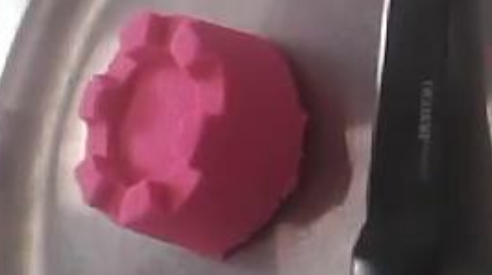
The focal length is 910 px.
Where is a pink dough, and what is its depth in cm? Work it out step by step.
Position in the image: (195, 119)
Edges: (159, 238), (223, 28)
Span in the image = √((223 - 159)² + (238 - 28)²) = 220 px
Actual span ≈ 6.2 cm
Depth = focal length × actual span / span in the image = 910 × 6.2 / 220 = 25.6 cm
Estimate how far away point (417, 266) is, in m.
0.208
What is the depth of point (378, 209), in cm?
21.9
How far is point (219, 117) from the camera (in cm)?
24.0
